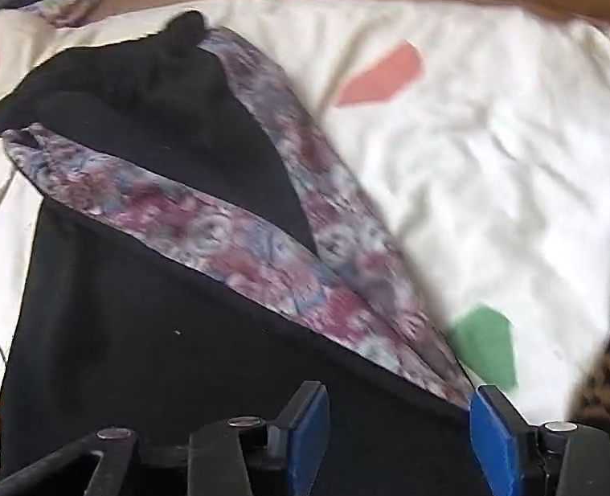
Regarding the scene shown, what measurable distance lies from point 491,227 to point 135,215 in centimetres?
24.2

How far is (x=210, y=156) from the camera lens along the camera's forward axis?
45.2cm

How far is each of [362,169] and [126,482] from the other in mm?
361

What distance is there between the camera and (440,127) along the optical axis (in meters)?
0.414

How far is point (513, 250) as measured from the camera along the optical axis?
0.349 m

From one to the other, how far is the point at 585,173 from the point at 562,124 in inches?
1.72

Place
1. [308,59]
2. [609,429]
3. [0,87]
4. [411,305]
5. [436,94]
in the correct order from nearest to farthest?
[609,429], [411,305], [436,94], [308,59], [0,87]

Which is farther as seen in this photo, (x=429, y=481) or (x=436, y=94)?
(x=436, y=94)

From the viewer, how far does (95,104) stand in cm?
48.5

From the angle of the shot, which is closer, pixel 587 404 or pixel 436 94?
pixel 587 404

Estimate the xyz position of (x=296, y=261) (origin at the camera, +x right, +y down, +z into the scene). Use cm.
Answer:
(-0.6, 0.8, 36.7)

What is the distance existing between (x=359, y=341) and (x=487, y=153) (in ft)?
0.521

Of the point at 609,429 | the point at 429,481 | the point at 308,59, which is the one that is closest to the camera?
the point at 609,429

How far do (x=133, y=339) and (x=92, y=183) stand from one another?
118 millimetres

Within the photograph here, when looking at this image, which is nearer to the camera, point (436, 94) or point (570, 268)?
point (570, 268)

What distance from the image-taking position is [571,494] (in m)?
0.068

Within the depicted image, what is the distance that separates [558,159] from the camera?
14.36 inches

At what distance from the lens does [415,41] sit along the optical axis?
46.5 cm

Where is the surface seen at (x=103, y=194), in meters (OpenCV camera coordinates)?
(-0.149, -0.039, 0.423)

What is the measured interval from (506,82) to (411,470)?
0.278 meters

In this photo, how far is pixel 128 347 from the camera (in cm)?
40.3

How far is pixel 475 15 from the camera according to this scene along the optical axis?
1.482ft

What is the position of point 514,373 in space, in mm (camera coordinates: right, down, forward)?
(114, 70, 312)
